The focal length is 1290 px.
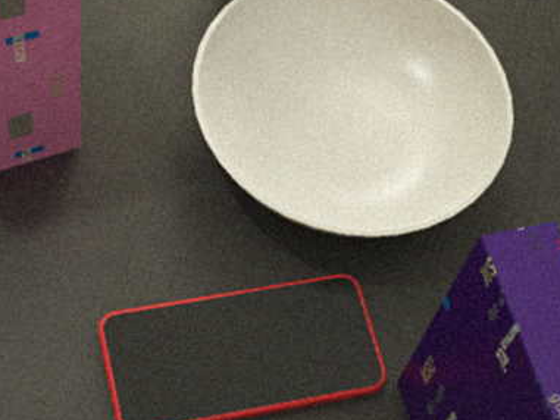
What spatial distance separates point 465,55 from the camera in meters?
0.80

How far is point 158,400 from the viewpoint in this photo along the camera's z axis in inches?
26.98

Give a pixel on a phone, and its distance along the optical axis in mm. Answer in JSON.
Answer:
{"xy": [238, 356], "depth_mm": 704}

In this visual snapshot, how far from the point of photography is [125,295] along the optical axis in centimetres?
72.2

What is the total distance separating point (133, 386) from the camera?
68.7cm

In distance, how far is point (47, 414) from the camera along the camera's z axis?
0.68 m

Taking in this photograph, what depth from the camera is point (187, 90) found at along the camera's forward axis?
0.80 meters

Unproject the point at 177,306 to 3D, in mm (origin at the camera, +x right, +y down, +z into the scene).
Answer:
(-57, 53, 714)

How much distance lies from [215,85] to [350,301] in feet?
0.50

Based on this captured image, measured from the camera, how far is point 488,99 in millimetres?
786

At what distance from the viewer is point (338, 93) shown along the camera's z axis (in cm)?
80.6

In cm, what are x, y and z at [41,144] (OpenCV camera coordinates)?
(-13.7, -3.8, 74.5)

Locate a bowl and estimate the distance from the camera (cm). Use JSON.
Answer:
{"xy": [352, 102], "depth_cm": 80.4}

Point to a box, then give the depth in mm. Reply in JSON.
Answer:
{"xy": [509, 378], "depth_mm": 566}
